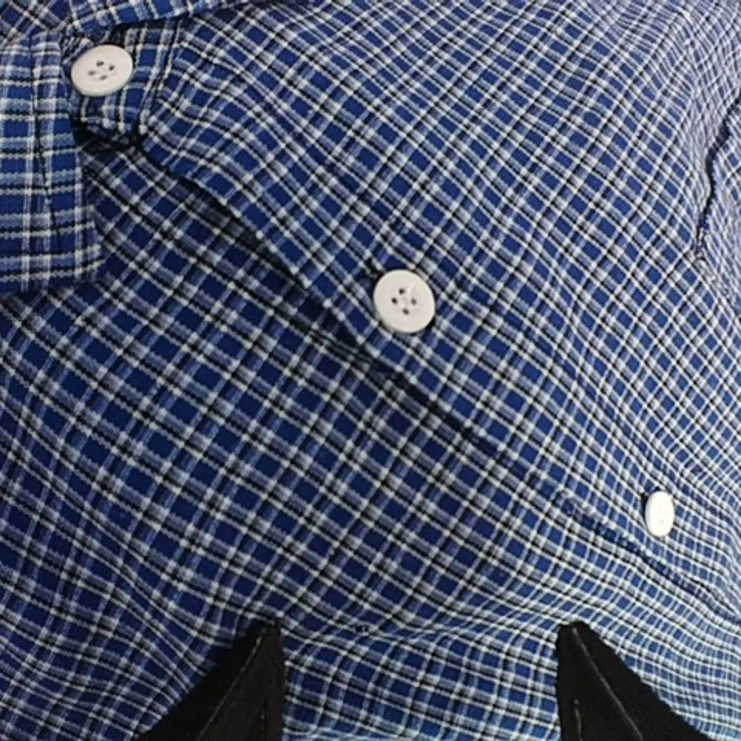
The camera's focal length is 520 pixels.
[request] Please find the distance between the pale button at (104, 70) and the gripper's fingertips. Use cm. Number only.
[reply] 12
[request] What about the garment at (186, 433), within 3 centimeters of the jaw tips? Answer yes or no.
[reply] no
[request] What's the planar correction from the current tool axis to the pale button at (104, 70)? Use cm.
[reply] left: 5, up: 11
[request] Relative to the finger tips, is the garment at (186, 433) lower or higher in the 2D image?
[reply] higher
